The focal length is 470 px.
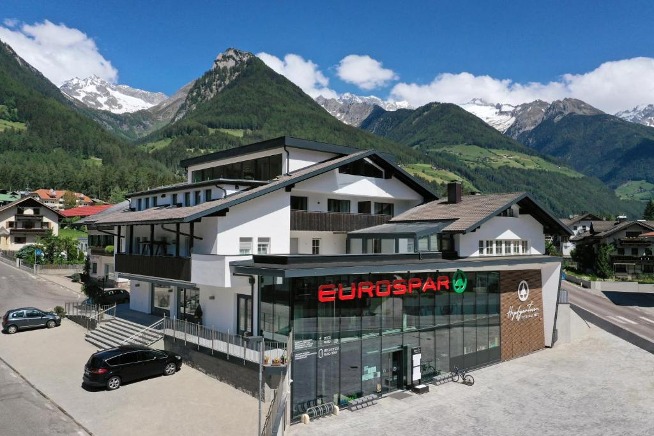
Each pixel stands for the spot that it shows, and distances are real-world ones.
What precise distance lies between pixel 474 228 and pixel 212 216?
50.2ft

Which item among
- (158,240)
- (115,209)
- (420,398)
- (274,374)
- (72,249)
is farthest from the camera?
(72,249)

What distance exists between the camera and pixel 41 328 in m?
33.8

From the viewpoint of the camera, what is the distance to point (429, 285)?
26.6 m

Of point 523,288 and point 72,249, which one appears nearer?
point 523,288

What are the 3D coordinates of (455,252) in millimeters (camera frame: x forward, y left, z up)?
(29344, -7936, -2137)

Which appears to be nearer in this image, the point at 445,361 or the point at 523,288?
the point at 445,361

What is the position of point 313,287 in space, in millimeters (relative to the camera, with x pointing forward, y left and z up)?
(21797, 632, -3205)

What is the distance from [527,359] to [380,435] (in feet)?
58.0

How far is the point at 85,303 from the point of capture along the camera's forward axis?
35.5m

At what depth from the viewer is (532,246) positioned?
3462 centimetres

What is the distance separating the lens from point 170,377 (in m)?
24.3

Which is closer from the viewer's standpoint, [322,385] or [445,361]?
[322,385]

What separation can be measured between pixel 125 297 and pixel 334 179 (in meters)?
21.6

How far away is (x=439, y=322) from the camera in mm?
27469

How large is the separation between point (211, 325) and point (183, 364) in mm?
2584

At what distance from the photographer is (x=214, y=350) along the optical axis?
23.9 m

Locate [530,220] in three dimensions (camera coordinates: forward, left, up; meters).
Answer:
(34.44, -14.79, -0.19)

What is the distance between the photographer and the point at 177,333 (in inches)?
1047

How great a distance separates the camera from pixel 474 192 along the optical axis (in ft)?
122

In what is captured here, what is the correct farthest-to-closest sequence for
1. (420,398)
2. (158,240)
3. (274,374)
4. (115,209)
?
(115,209), (158,240), (420,398), (274,374)

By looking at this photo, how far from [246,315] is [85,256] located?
48569mm

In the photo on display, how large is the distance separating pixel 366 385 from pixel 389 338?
8.98 feet
